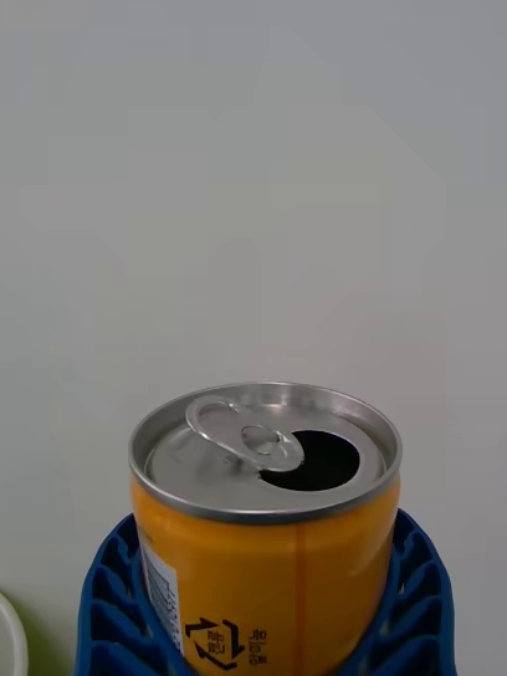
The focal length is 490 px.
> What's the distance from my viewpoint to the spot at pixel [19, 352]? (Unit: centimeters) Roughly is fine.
Approximately 23cm
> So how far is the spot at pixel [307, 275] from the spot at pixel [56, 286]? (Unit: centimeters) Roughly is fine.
Approximately 11cm
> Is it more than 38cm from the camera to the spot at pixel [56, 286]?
No
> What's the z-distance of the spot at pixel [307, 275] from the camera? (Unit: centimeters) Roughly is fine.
Approximately 19cm
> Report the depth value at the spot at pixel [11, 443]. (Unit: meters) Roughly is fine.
Approximately 0.24m
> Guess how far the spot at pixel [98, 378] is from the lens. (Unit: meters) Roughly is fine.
Approximately 0.22m
